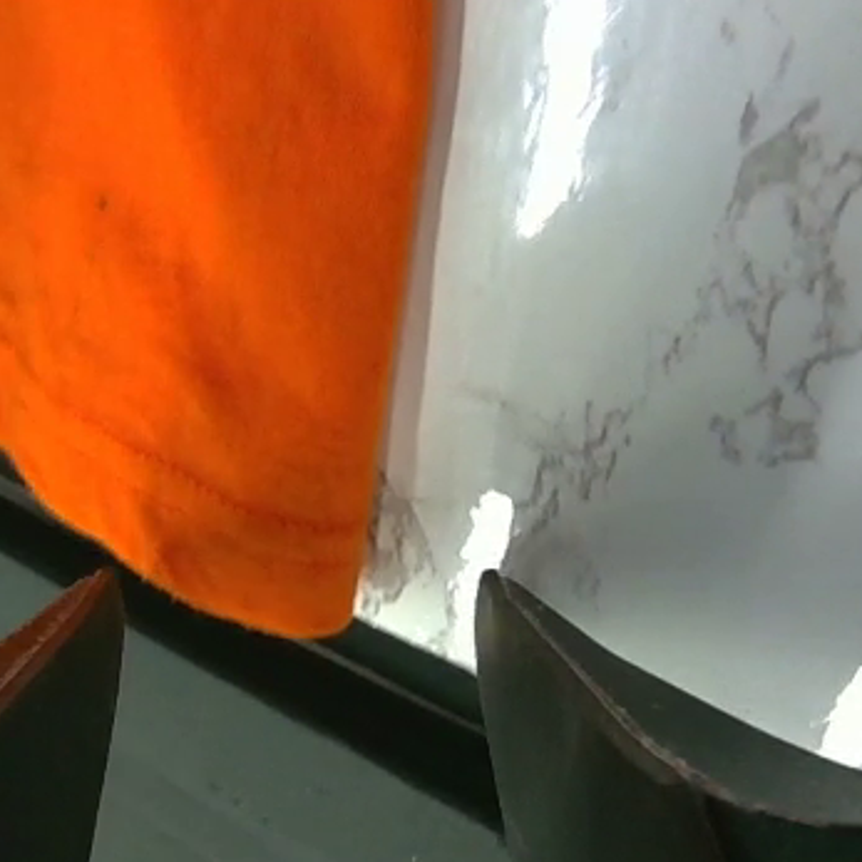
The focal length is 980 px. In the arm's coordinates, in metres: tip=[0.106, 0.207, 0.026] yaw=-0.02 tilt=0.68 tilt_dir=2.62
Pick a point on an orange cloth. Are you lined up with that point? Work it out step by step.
Orange cloth: pixel (78, 122)
Going straight down, the gripper lands at: (306, 588)
Gap right in the picture ≈ -0.044 m
Gap up in the picture ≈ 0.064 m
Picture right, in the arm's axes = (cos(yaw), sin(yaw)) = (cos(-0.02), sin(-0.02)) = (1.000, -0.020)
Picture up, in the arm's axes = (-sin(yaw), cos(yaw)) = (0.020, 1.000)
Move = gap right × picture right + gap up × picture up = -0.044 × (1.000, -0.020) + 0.064 × (0.020, 1.000) = (-0.043, 0.065) m
Goal = tip + move = (0.106, 0.207) + (-0.043, 0.065) = (0.063, 0.272) m
Length of the move = √((-0.043)² + 0.065²) = 0.078 m
Lined up (within 0.02 m)? 0.078 ≥ 0.02, so no
